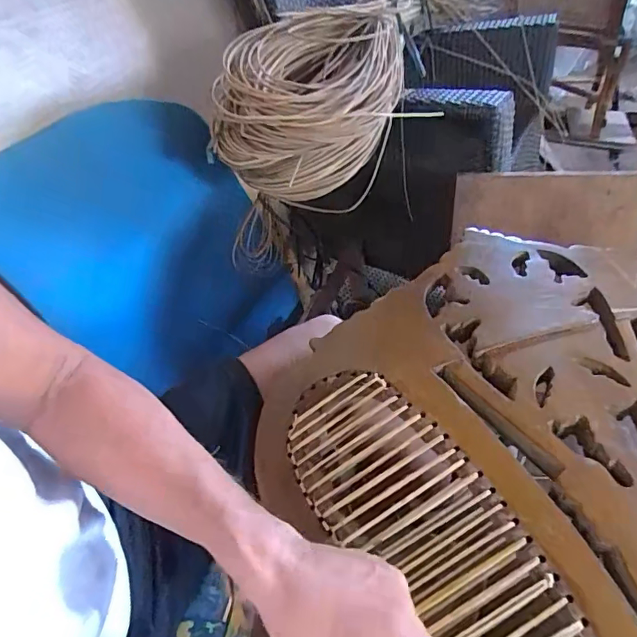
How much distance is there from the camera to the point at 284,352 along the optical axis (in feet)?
2.024

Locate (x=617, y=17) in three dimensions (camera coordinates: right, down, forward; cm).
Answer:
(119.3, -119.8, 189.9)

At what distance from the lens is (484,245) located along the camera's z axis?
564 millimetres

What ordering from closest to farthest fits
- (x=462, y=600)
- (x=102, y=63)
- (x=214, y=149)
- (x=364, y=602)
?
1. (x=364, y=602)
2. (x=462, y=600)
3. (x=214, y=149)
4. (x=102, y=63)

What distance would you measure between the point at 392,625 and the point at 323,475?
17.1cm

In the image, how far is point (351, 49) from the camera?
805mm

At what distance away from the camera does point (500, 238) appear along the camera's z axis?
22.28 inches

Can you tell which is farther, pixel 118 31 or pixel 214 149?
pixel 118 31

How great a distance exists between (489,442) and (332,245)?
848 millimetres

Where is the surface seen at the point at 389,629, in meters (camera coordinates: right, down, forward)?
(0.044, 0.191, 0.296)

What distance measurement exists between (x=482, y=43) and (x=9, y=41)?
3.360 feet

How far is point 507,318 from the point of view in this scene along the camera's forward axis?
487 millimetres

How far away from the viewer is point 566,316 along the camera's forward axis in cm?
48.5

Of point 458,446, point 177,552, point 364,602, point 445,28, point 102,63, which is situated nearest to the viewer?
point 364,602

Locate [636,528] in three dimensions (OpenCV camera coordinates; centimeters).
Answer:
(23.6, 15.6, 35.3)

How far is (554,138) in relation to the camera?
192.9cm

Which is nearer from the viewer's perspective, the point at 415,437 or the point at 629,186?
the point at 415,437

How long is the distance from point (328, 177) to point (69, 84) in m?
0.501

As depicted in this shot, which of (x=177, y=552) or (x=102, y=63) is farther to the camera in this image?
(x=102, y=63)

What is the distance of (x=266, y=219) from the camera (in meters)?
1.065

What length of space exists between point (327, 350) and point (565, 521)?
0.273m

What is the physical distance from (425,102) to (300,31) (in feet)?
0.795

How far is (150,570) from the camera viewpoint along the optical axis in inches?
18.07
